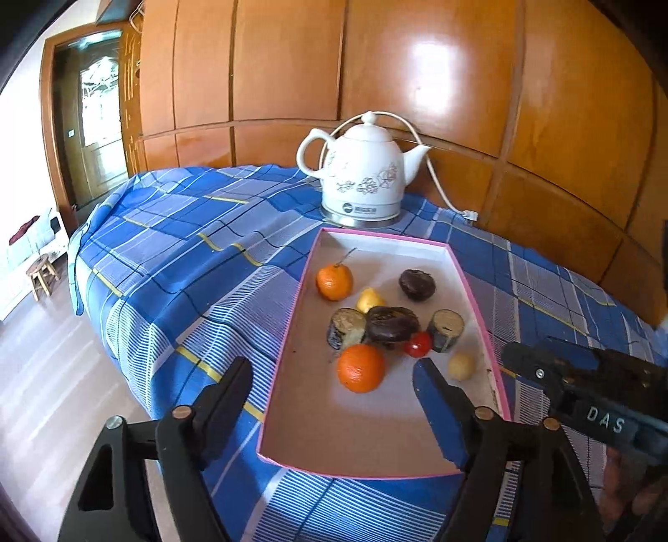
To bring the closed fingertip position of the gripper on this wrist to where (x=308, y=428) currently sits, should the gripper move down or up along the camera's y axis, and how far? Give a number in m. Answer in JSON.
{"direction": "down", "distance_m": 0.070}

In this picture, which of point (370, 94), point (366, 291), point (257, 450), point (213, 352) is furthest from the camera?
point (370, 94)

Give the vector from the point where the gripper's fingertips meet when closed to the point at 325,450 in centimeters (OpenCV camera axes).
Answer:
(-0.4, 8.2, 3.1)

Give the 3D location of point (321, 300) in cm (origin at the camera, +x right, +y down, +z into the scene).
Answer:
(-1.2, 1.1, 28.1)

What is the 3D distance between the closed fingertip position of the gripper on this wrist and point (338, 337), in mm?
94

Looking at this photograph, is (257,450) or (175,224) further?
(175,224)

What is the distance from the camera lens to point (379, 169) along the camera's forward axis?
36.8cm

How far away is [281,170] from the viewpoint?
658 millimetres

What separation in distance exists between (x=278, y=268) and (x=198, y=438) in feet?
0.85

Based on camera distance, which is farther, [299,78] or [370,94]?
[299,78]

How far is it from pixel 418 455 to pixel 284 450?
0.10 meters

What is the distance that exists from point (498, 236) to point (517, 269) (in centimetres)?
12.3

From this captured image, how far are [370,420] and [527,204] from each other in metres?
0.55

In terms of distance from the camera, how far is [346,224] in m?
0.43

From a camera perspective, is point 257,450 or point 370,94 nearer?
point 257,450

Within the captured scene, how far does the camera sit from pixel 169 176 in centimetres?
63.3

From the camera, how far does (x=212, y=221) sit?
430mm

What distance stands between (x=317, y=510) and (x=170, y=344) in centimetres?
20.1

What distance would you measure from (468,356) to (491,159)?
45.3cm

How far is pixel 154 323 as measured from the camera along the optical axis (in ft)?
0.70

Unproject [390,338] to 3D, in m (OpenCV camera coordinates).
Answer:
(0.048, 0.040, 0.206)

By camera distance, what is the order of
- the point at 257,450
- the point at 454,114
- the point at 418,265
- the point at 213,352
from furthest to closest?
the point at 454,114 > the point at 418,265 > the point at 213,352 > the point at 257,450

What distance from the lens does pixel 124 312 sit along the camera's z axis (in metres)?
0.24

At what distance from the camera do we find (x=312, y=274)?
297mm

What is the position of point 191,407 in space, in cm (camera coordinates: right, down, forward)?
(-4.8, 4.0, 7.2)

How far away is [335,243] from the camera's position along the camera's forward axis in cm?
36.1

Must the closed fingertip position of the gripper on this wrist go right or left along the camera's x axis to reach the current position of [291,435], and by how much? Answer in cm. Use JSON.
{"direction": "left", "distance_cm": 3.0}
